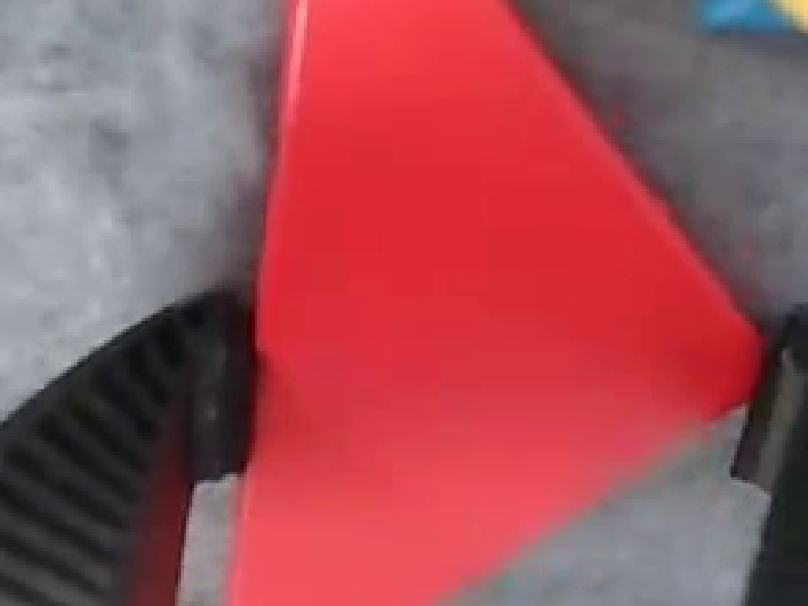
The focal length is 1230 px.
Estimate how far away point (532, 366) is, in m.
0.111
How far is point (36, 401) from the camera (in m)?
0.100
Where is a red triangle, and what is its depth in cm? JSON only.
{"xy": [494, 324], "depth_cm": 11.0}
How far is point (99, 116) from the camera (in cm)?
11.1
